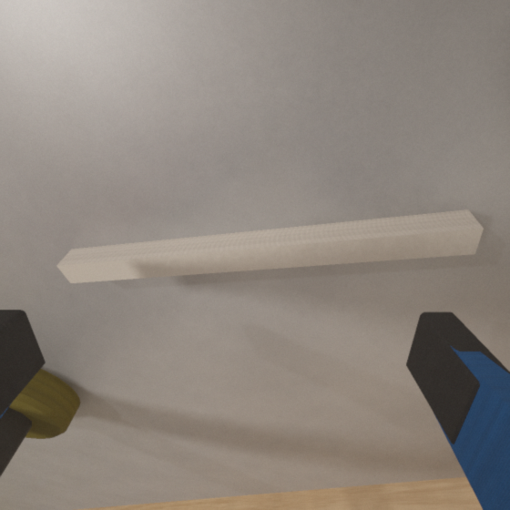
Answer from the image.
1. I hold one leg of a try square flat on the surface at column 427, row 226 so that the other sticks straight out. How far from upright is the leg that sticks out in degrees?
90
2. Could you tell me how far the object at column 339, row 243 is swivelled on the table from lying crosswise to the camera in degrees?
11
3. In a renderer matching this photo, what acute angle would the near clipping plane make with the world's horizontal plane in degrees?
40
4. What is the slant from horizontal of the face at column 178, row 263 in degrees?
0
